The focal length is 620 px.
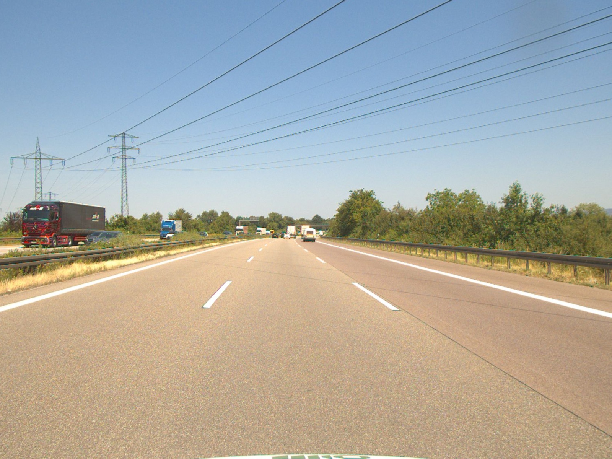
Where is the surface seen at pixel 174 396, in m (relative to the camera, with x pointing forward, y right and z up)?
(5.72, -1.22, -1.48)

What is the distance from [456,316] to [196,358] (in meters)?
5.68

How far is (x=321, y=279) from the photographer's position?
19960 mm

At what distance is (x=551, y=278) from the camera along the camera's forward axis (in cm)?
2061

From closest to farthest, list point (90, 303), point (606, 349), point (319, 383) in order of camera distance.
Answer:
point (319, 383)
point (606, 349)
point (90, 303)

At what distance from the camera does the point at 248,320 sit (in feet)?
34.6

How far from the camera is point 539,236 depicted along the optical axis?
31431 mm

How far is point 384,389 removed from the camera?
6.11 m

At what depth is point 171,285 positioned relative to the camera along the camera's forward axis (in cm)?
1701

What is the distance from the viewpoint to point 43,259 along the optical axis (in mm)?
19917

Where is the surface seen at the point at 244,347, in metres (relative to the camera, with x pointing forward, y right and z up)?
(8.12, -0.80, -1.49)

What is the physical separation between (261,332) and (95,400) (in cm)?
400

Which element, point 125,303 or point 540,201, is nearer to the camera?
point 125,303

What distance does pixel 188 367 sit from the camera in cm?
692

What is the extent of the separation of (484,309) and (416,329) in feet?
9.84

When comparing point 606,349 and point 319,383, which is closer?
point 319,383

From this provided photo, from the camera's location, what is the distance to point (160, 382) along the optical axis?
20.2 feet

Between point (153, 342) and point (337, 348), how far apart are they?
8.36 feet

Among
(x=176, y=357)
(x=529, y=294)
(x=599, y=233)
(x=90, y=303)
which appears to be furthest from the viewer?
(x=599, y=233)

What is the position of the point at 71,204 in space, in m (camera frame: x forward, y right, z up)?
(57.02, -21.87, 2.19)

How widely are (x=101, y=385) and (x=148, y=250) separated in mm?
31682

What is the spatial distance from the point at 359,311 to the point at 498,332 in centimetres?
307

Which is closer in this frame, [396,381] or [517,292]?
[396,381]
